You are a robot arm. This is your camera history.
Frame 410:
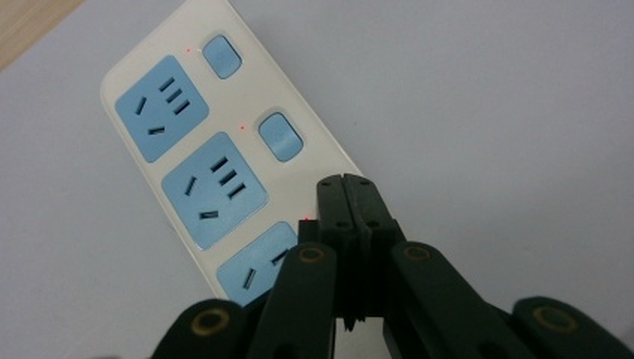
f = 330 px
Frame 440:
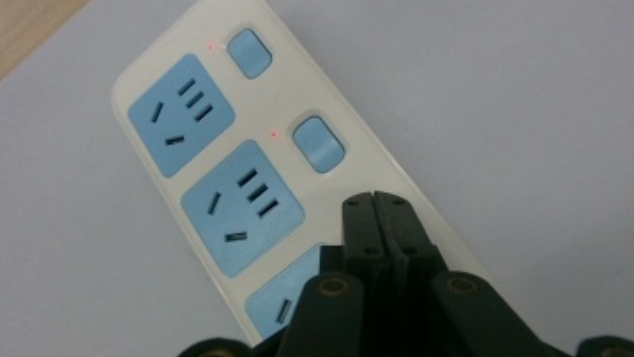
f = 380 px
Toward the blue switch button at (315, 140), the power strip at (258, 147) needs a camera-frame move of 1.9 cm right, 0.2 cm up and 0.4 cm back.
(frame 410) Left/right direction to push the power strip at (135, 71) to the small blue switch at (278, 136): right.
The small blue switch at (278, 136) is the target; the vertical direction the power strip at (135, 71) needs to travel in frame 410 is down.
